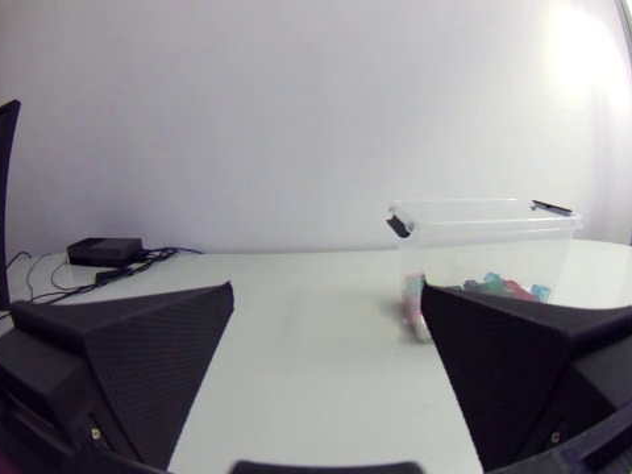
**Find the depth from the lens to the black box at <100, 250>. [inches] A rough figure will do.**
27in

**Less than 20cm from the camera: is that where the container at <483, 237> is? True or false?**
False

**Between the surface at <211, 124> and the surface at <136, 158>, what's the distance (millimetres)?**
268mm

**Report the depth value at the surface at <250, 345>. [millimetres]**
403mm

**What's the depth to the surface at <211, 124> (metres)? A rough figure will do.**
0.73m

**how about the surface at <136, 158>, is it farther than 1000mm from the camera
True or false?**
False

